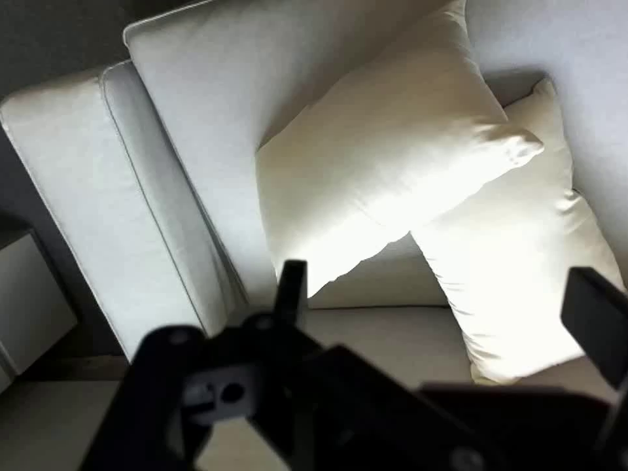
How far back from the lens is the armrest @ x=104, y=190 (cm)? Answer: about 89.6 centimeters
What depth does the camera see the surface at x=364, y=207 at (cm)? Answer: about 60.4 centimeters
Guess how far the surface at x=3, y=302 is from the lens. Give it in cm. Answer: about 178.4 centimeters
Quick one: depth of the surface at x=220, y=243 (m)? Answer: about 1.016 meters
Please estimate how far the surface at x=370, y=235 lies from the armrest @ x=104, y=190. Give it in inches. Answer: about 21.1 inches
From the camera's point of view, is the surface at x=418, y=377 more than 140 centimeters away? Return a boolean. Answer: false
